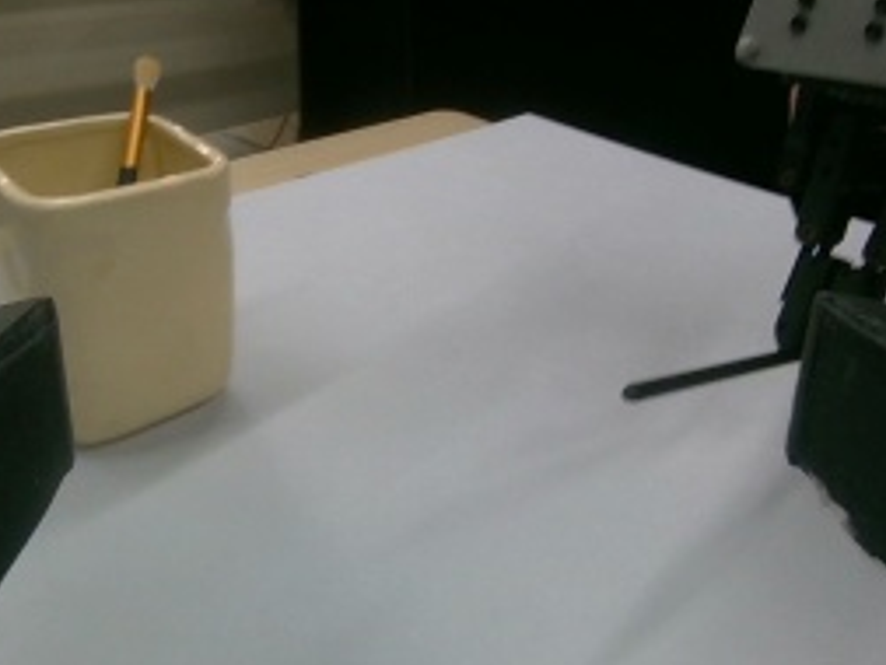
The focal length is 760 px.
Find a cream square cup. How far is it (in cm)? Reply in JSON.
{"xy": [103, 274], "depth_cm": 26.4}
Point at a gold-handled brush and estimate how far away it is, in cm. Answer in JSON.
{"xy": [138, 117], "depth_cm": 32.2}
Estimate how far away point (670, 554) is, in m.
0.28
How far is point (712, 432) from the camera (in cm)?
33.7
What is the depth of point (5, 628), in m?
0.23
